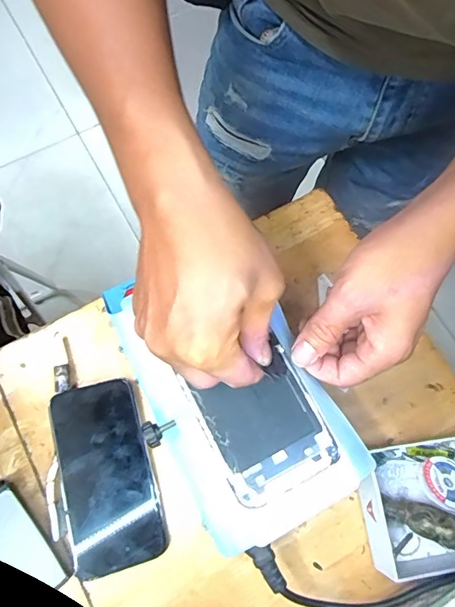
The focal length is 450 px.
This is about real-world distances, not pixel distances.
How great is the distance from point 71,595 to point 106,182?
1098mm

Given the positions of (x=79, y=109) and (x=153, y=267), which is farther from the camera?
(x=79, y=109)

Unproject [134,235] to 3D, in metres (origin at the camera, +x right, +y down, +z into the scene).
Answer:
(-0.251, -0.182, 1.223)

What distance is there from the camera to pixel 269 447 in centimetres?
30.2

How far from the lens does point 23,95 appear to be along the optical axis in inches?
53.22

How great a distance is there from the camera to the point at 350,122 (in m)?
0.496

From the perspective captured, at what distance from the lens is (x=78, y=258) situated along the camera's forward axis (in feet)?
3.997

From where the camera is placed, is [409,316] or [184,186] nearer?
[184,186]

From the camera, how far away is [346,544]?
408 mm

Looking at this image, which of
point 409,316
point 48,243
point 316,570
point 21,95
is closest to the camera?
point 409,316

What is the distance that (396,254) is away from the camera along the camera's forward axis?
0.902 ft

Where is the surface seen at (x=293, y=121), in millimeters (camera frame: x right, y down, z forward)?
(76, -208, 519)

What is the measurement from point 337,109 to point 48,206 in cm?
99.2

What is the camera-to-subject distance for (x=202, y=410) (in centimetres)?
30.9

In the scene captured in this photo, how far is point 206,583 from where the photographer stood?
0.395m

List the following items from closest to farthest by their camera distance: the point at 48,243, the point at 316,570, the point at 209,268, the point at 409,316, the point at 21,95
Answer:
the point at 209,268 → the point at 409,316 → the point at 316,570 → the point at 48,243 → the point at 21,95

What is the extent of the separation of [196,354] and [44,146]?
128.8cm

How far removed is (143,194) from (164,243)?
3.0 cm

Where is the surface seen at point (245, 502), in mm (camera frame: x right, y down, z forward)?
(11, 127, 290)

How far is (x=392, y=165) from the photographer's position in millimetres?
561

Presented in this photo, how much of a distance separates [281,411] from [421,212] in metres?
0.155

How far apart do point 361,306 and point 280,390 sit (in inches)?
3.14

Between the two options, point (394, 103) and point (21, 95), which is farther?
point (21, 95)
